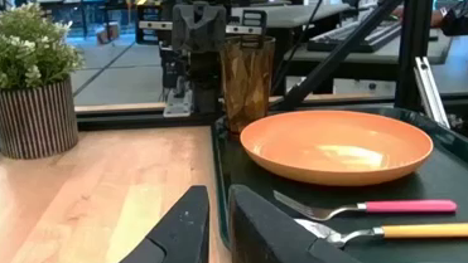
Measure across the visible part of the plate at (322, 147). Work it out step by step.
Real size ≈ 22.9 cm
Edge pixels: (245, 148), (432, 148)
Apparent size = 432 - 245 = 187 px
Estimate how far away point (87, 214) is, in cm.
48.0
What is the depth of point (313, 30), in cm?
109.2
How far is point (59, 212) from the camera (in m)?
0.491
